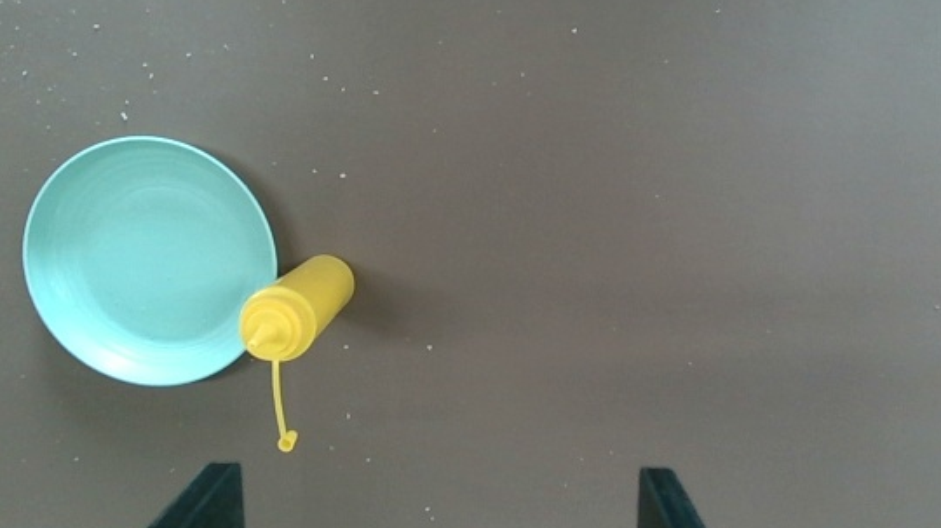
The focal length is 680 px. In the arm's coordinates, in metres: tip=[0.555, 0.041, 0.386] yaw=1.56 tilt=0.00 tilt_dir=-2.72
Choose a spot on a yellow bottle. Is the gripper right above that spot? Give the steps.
Yellow bottle: pixel (288, 312)
Going straight down, the gripper lands at: (475, 256)
Error right in the picture ≈ -0.110 m
Error up in the picture ≈ -0.012 m
Picture right, in the arm's axes = (cos(yaw), sin(yaw)) = (cos(1.56), sin(1.56)) = (0.011, 1.000)
Picture up, in the arm's axes = (-sin(yaw), cos(yaw)) = (-1.000, 0.011)
Move = error right · picture right + error up · picture up = -0.110 · (0.011, 1.000) + (-0.012) · (-1.000, 0.011) = (0.011, -0.110) m
New position = tip + move = (0.555, 0.041) + (0.011, -0.110) = (0.566, -0.069) m
Length of the move = √(0.011² + (-0.110)²) = 0.111 m
Lined up (within 0.02 m)? 0.111 ≥ 0.02, so no
